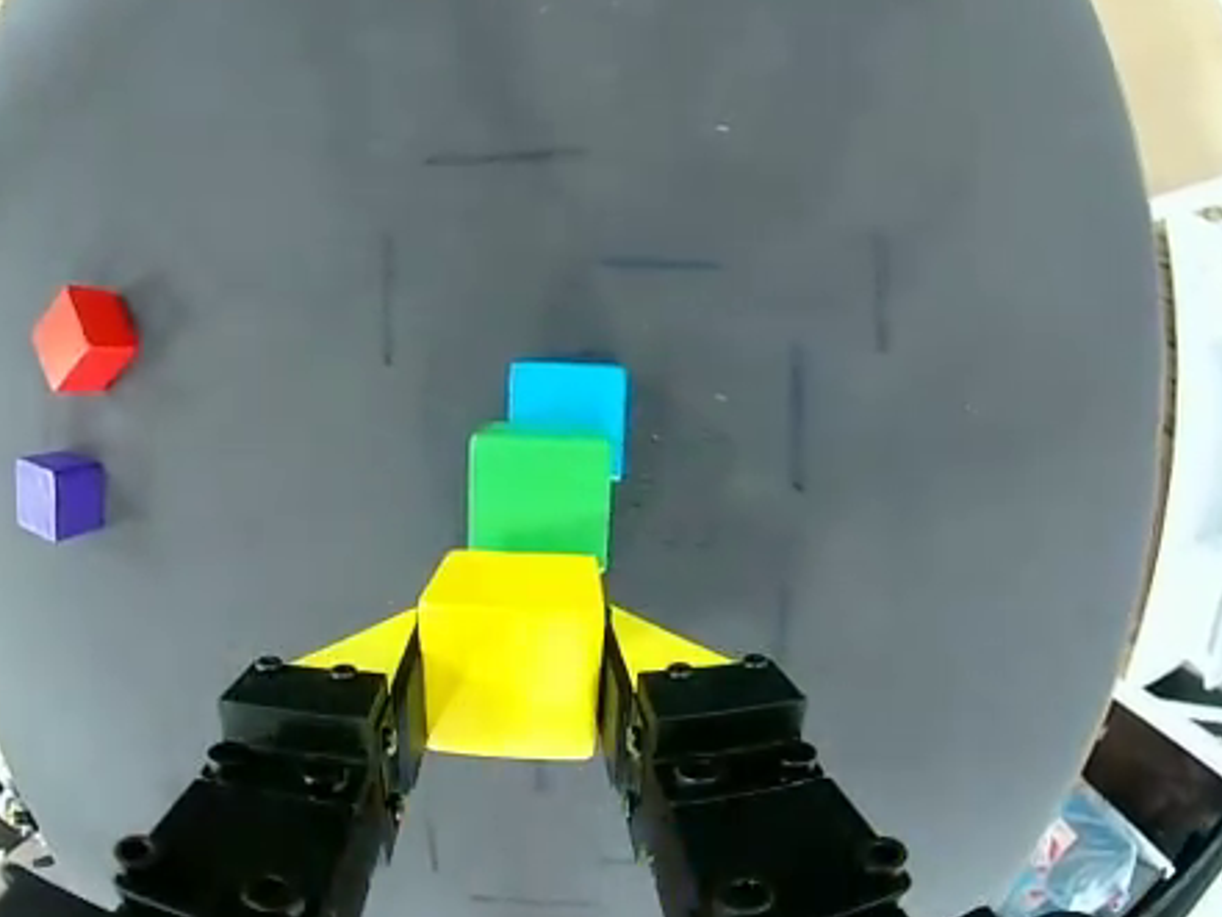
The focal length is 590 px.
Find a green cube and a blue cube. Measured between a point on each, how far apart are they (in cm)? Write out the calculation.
Green cube: pixel (536, 486), depth ~ 12.2 cm
Blue cube: pixel (555, 394), depth ~ 14.9 cm
Offset in the image plane ~ 2.0 cm
Depth offset = 14.9 - 12.2 = 2.7 cm
Total distance = sqrt(offset in the image plane**2 + depth offset**2) = sqrt(2.0**2 + 2.7**2) = 3.4 cm
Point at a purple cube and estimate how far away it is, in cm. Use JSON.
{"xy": [56, 480], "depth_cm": 17.1}
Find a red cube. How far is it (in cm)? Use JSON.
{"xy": [87, 339], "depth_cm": 16.7}
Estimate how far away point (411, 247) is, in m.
0.181
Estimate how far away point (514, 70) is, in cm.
17.5
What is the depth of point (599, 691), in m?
0.091
